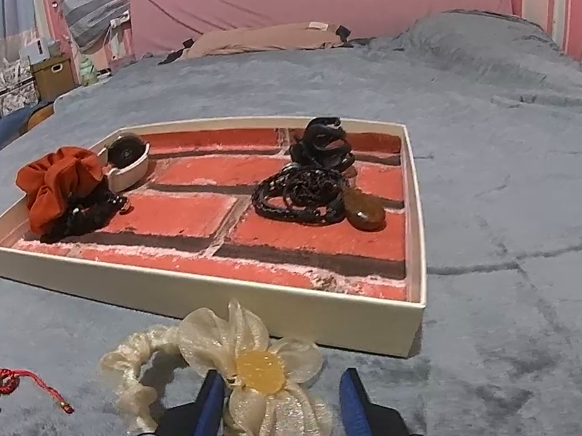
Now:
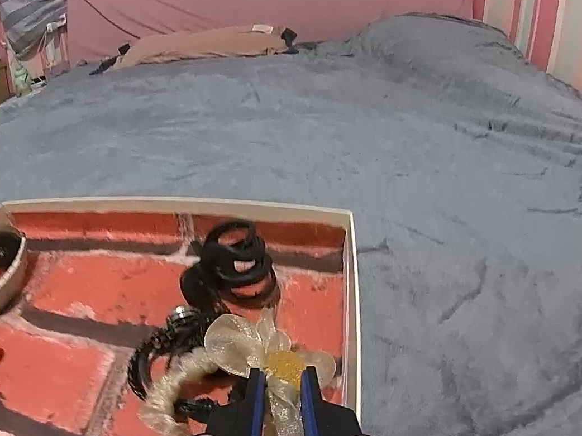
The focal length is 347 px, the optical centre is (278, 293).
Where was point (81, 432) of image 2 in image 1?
[209, 236]
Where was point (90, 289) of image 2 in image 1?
[209, 172]
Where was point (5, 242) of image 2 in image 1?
[131, 145]
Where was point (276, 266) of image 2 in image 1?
[354, 156]
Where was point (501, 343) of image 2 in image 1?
[522, 212]
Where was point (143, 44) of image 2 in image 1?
[207, 39]
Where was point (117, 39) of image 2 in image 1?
[181, 35]
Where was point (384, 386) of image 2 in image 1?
[435, 218]
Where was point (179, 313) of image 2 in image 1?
[289, 166]
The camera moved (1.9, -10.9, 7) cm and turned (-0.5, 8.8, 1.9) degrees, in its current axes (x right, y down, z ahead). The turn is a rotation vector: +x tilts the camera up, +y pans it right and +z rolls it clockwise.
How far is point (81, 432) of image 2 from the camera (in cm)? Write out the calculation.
Match in image 1: (209, 236)
Lens distortion: too large to triangulate
Depth by eye: about 14.6 cm
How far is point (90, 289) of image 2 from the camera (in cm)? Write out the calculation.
Match in image 1: (209, 172)
Lens distortion: too large to triangulate
Depth by eye: about 21.9 cm
